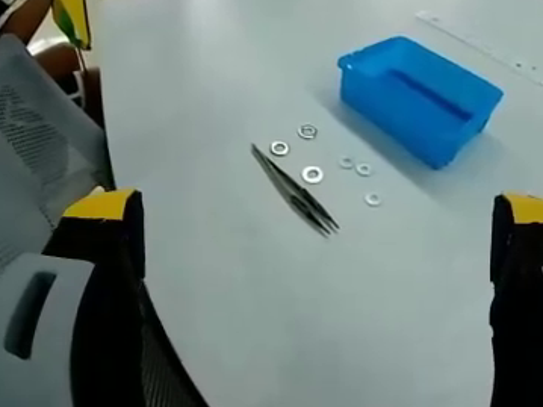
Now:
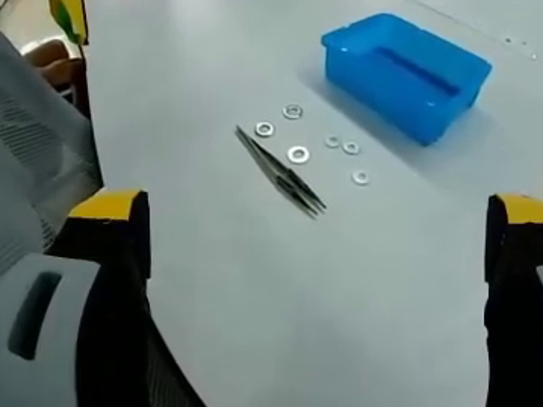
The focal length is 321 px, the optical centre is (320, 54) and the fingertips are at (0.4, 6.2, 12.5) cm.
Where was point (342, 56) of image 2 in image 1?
[357, 78]
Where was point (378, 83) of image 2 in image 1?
[392, 107]
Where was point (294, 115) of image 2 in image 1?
[308, 135]
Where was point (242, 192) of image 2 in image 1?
[254, 208]
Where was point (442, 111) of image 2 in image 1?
[454, 135]
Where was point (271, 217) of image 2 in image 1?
[284, 234]
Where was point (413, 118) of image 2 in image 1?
[425, 142]
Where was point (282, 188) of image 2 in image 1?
[297, 207]
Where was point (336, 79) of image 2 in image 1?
[351, 101]
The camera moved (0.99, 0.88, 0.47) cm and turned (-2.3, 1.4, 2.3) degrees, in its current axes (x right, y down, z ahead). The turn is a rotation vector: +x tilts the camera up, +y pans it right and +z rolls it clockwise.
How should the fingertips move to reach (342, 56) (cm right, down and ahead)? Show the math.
In image 1: (357, 78)
Lens distortion: small
With the camera's turn undone = (357, 78) rotated by (2.3, -1.4, -2.3) degrees = (350, 64)
Shift in x = 350 − 342 = 8 px, too small to triangulate
Depth ≈ 34.8 cm
Right of the camera = (x − centre x) × depth / focal length = (342 − 320) × 34.8 / 321 = 2.4 cm
Down from the camera = (y − centre y) × depth / focal length = (56 − 54) × 34.8 / 321 = 0.2 cm
From the fingertips = (right, down, depth) − fingertips = (2.4, 0.2, 34.8) − (0.4, 6.2, 12.5) = (2.0, -6.0, 22.3) cm
If I closed now, would that point be between the fingertips? no
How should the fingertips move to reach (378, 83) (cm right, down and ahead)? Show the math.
In image 1: (392, 107)
Lens distortion: small
With the camera's turn undone = (392, 107) rotated by (2.3, -1.4, -2.3) degrees = (385, 91)
Shift in y = 91 − 83 = 8 px, too small to triangulate
Depth ≈ 31.8 cm
Right of the camera = (x − centre x) × depth / focal length = (378 − 320) × 31.8 / 321 = 5.7 cm
Down from the camera = (y − centre y) × depth / focal length = (83 − 54) × 31.8 / 321 = 2.9 cm
From the fingertips = (right, down, depth) − fingertips = (5.7, 2.9, 31.8) − (0.4, 6.2, 12.5) = (5.3, -3.3, 19.3) cm
If I closed now, would that point be between the fingertips? no
